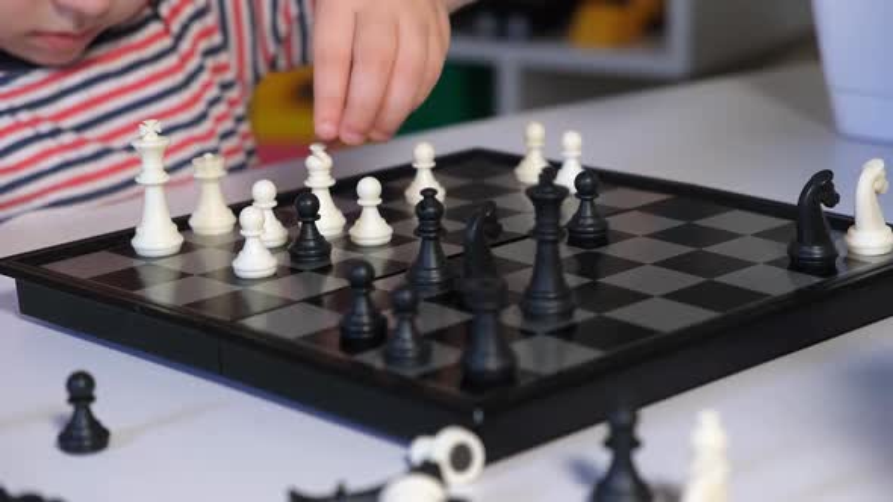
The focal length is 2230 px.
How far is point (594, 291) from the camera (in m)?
0.981
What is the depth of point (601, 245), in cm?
105.6
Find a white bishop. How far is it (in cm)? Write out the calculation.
Position in the image: (321, 191)
Opposite edges: (314, 144), (333, 235)
Span in pixels = sqrt((333 - 314)^2 + (235 - 144)^2) = 93 px
Physical span: about 4.7 cm
Depth = focal length * physical span / span in pixels = 2230 * 4.7 / 93 = 112.7 cm
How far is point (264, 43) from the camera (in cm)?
158.5
